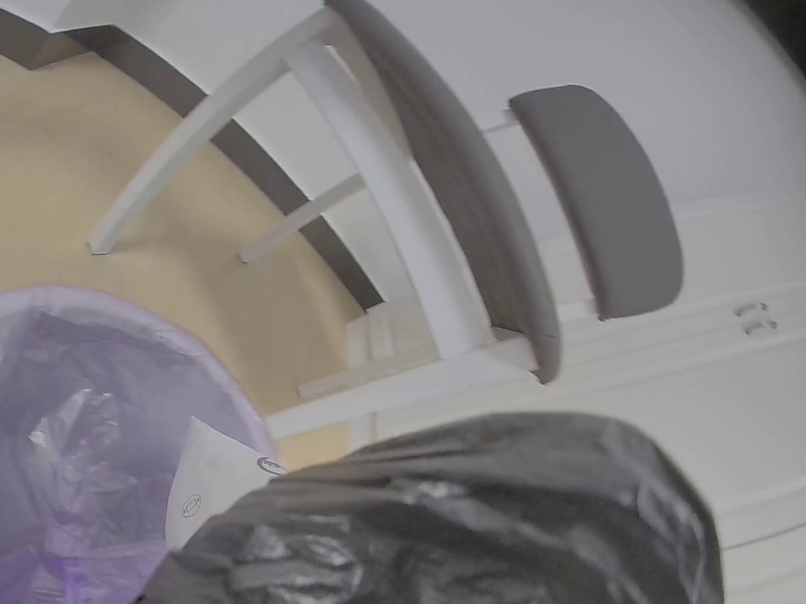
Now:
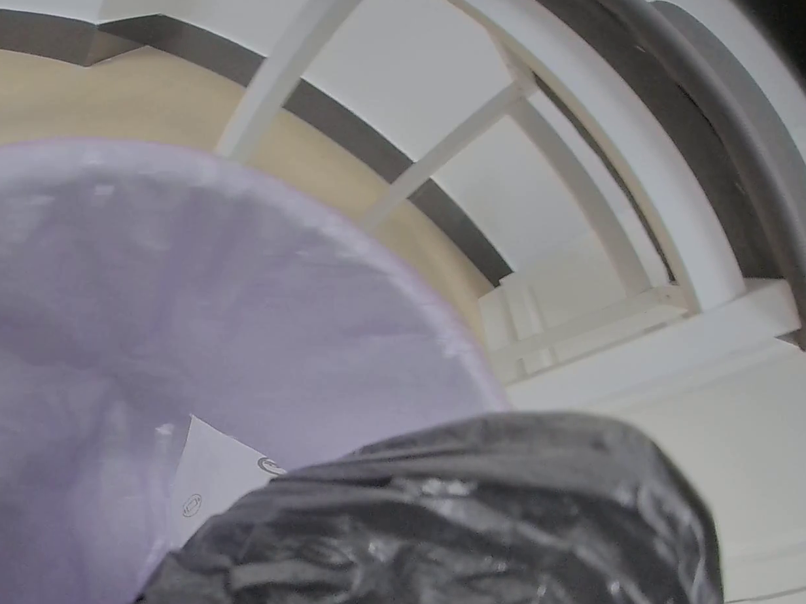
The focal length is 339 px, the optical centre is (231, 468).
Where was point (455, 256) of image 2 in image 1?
[332, 284]
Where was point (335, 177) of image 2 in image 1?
[232, 206]
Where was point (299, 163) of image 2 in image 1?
[201, 191]
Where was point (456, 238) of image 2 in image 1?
[336, 268]
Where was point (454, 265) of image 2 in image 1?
[330, 291]
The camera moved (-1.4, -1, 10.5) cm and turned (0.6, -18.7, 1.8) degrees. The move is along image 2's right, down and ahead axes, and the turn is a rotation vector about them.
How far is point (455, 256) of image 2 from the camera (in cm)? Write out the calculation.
In image 1: (332, 284)
Lens distortion: too large to triangulate
Depth ≈ 79.1 cm
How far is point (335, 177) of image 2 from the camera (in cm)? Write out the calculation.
In image 1: (232, 206)
Lens distortion: too large to triangulate
Depth ≈ 58.3 cm
